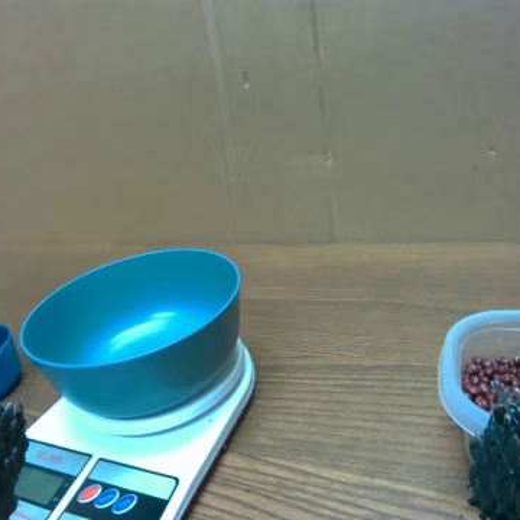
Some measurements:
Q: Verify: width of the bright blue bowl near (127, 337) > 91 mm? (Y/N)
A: Y
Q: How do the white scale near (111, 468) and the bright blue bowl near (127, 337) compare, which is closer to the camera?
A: white scale
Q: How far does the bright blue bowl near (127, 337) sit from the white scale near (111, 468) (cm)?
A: 13.0
